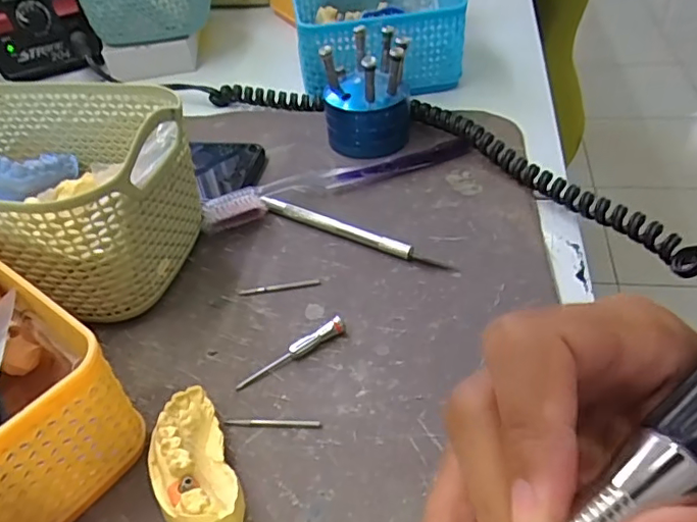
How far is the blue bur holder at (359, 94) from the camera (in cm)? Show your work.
Opposite edges: (362, 25), (362, 159)
Real size across the view ≈ 9.3 cm
Size in pixels = 159 - 25 = 134 px
Focal length ≈ 570 px
Depth = focal length · real size / size in pixels = 570 · 9.3 / 134 = 39.6 cm
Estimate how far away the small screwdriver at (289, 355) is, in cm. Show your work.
Opposite edges: (236, 390), (344, 322)
Real size across the view ≈ 6.1 cm
Size in pixels = √((344 - 236)² + (390 - 322)²) = 128 px
Depth = focal length · real size / size in pixels = 570 · 6.1 / 128 = 27.2 cm
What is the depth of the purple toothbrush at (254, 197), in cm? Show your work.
Opposite edges: (201, 218), (460, 139)
Real size across the view ≈ 17.6 cm
Size in pixels = √((460 - 201)² + (218 - 139)²) = 271 px
Depth = focal length · real size / size in pixels = 570 · 17.6 / 271 = 37.0 cm
